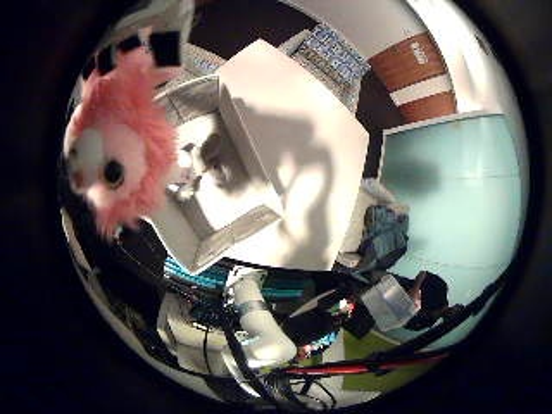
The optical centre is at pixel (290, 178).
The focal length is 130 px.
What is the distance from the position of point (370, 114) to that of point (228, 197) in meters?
3.120

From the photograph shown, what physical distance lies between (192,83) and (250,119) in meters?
0.222

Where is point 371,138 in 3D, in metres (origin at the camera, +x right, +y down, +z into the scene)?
(1.614, -0.749, 2.325)

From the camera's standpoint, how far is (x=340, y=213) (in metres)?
0.568

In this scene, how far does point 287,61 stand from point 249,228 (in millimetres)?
662

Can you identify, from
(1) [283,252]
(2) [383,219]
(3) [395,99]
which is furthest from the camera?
(3) [395,99]

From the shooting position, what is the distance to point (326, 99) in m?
0.555

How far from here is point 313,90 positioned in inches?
20.37

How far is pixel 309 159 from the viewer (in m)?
0.492

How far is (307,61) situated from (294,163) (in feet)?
3.900

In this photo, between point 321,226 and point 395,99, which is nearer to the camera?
point 321,226

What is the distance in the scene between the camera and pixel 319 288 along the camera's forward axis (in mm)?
1512

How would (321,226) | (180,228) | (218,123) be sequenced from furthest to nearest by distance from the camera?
(321,226) > (218,123) > (180,228)

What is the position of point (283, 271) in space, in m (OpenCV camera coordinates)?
(-0.037, 0.406, 0.465)

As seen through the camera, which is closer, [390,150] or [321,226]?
[321,226]

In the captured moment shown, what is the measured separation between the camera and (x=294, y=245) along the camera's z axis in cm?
44.5

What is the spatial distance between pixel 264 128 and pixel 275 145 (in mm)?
67

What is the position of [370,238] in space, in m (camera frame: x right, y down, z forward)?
(0.805, 0.659, 1.132)

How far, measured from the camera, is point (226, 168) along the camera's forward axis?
34.4cm

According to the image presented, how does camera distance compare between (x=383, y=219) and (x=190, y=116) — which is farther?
(x=383, y=219)

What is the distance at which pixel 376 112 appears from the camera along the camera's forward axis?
259.1 centimetres

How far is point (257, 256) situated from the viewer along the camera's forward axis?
37.9 centimetres

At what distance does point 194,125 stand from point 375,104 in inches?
145.10
